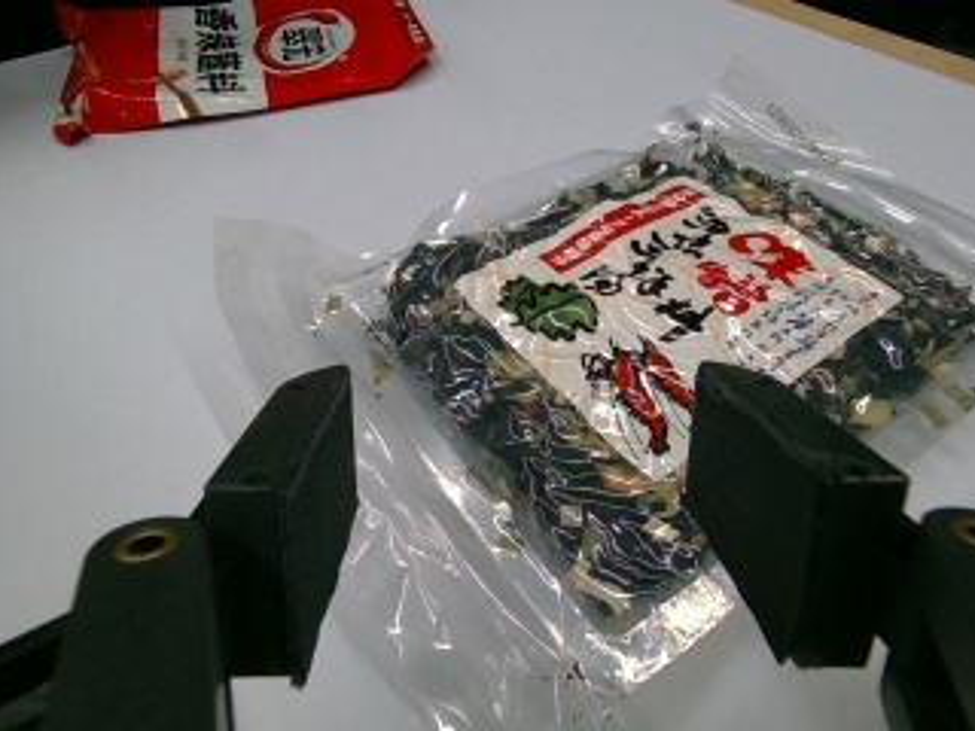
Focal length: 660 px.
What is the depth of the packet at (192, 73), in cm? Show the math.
Actual size ≈ 18.9 cm
Endpoints: (68, 73), (406, 73)
Size in pixels = 406 - 68 = 338 px
Depth = focal length · actual size / size in pixels = 660 · 18.9 / 338 = 36.9 cm
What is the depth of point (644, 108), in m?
0.344
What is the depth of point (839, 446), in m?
0.075
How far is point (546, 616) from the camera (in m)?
0.169
